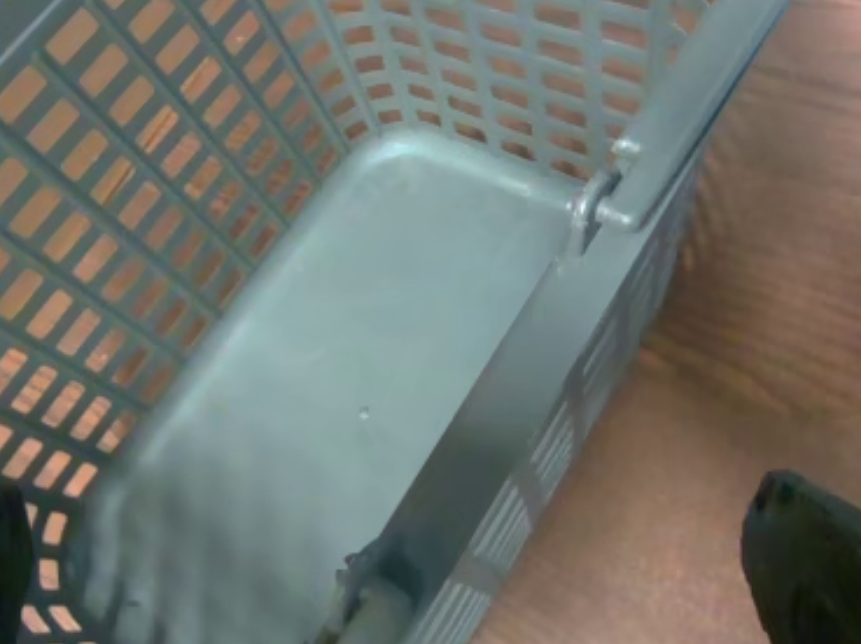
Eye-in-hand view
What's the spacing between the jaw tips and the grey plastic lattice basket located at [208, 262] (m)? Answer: Approximately 0.375 m
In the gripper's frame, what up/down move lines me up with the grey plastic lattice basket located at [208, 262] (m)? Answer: 0.138 m down
